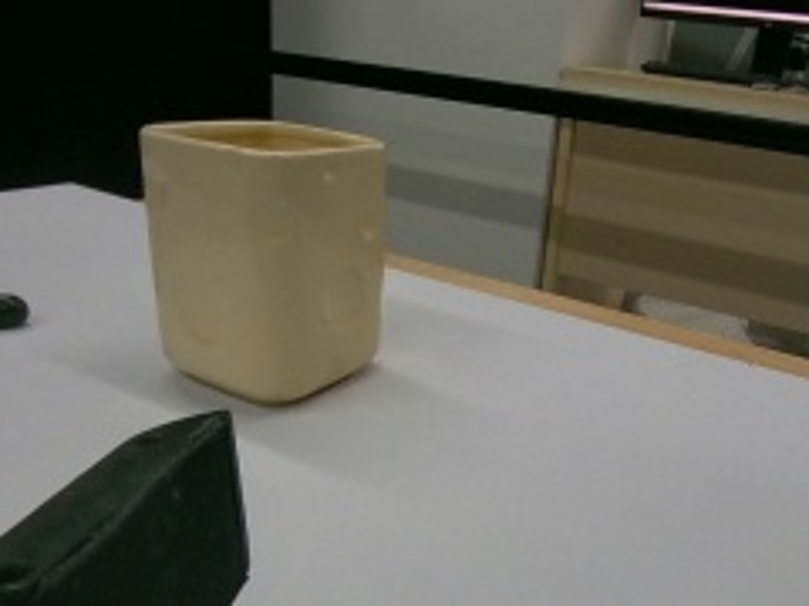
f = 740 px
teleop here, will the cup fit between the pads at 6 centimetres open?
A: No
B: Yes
A: No

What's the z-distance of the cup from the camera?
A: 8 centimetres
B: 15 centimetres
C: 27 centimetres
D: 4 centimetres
C: 27 centimetres

